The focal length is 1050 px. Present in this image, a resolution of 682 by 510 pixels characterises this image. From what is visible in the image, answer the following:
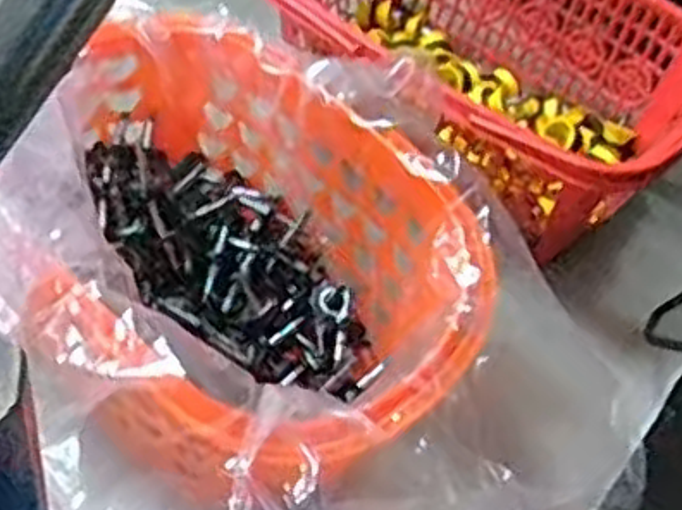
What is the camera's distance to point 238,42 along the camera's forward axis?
1.801ft

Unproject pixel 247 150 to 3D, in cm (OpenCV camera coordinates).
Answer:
(-5.3, -5.9, 59.2)

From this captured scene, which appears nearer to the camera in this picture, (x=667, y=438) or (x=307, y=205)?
(x=307, y=205)

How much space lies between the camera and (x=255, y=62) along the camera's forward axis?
548mm

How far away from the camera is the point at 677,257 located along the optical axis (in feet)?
2.38

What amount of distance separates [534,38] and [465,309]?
1.098 feet

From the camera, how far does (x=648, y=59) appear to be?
70.1 cm

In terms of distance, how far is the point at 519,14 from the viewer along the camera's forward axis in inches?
29.30

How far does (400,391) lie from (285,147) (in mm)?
177

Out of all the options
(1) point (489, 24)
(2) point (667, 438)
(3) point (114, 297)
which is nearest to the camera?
(3) point (114, 297)

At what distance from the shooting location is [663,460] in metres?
1.39

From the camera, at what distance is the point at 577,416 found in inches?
23.07

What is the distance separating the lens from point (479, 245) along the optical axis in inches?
19.47

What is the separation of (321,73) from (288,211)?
89mm

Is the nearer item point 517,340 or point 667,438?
point 517,340

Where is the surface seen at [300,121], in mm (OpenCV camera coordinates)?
(-21, -70, 548)

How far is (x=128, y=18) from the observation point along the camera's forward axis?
1.797 feet

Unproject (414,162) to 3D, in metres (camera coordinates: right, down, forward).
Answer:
(0.036, -0.045, 0.514)

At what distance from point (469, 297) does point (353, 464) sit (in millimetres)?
108

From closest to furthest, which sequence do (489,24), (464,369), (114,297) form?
1. (114,297)
2. (464,369)
3. (489,24)

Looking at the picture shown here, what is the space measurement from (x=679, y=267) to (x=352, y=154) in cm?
30.0

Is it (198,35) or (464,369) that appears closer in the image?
(464,369)

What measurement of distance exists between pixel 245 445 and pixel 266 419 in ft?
0.04
